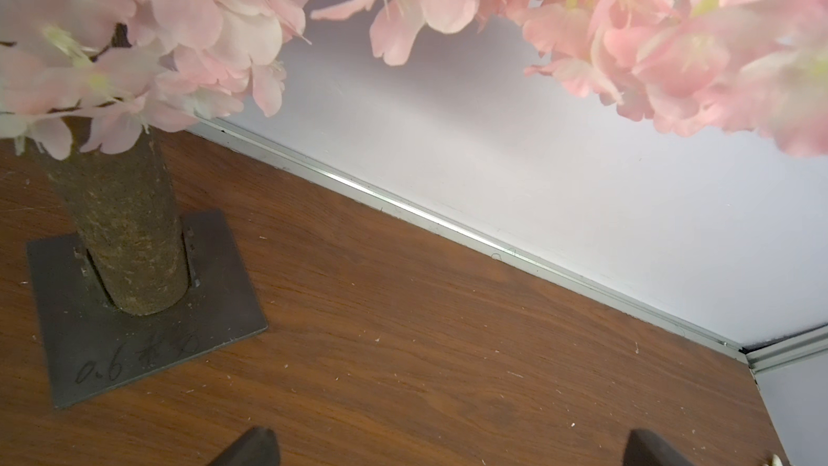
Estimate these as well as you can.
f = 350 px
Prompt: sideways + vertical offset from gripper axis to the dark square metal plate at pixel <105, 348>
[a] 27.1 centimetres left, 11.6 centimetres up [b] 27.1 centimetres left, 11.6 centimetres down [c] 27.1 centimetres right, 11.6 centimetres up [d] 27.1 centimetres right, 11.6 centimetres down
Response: b

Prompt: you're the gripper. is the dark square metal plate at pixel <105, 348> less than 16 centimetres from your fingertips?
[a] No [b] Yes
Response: a

